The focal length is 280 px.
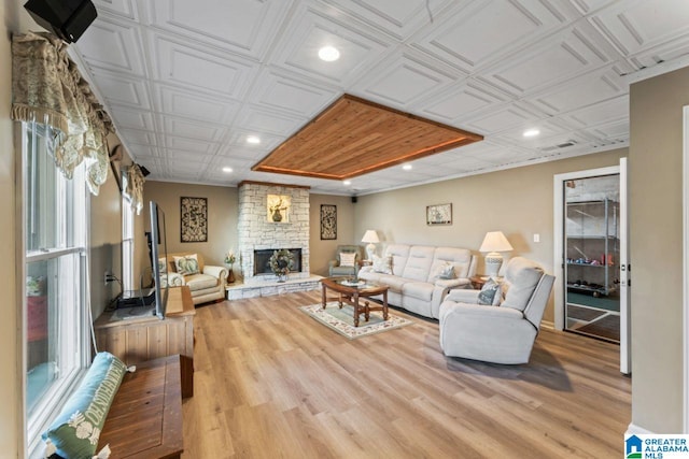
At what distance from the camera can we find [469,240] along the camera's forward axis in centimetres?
501

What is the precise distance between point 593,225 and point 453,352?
4860 millimetres

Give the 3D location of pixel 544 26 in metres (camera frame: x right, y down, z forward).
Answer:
(1.01, -1.03, 1.42)

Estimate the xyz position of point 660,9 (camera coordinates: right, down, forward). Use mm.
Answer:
(1488, -1039, 1326)

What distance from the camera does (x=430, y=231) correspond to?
5785 mm

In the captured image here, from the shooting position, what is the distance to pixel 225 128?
2816mm

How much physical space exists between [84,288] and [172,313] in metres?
0.61

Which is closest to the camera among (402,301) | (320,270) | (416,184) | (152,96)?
(152,96)

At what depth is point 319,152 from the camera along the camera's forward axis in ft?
12.3

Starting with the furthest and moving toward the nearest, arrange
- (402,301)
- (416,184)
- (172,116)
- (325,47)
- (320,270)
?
(320,270)
(416,184)
(402,301)
(172,116)
(325,47)

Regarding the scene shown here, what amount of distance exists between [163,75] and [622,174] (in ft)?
12.9

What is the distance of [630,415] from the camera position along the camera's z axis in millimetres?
2061

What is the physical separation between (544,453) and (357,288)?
8.92 feet

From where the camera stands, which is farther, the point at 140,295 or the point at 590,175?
the point at 590,175

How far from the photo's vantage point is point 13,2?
1.01 meters

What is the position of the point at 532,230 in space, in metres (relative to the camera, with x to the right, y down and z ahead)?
(2.75, 0.02, 4.13)

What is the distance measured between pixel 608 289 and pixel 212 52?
7.17 m

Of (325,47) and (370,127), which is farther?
(370,127)

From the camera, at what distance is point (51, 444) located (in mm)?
1083

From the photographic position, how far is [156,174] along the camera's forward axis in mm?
5152

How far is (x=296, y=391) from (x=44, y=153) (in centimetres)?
232

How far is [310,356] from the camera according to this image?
3.07 meters

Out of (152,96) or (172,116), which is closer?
(152,96)
